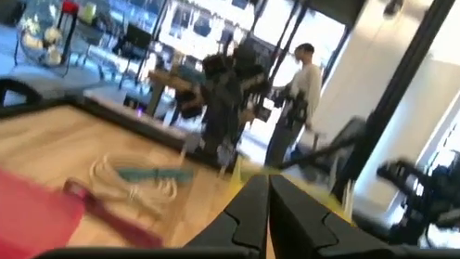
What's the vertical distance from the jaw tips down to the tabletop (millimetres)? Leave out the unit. 229
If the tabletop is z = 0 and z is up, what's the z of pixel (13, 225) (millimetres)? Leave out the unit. 21
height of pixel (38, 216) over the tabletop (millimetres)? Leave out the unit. 40
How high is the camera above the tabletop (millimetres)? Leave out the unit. 265
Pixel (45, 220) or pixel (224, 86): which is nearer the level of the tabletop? pixel (45, 220)
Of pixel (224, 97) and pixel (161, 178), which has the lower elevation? pixel (161, 178)
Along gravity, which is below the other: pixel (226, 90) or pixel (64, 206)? pixel (64, 206)
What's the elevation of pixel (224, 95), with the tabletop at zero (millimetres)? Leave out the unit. 198
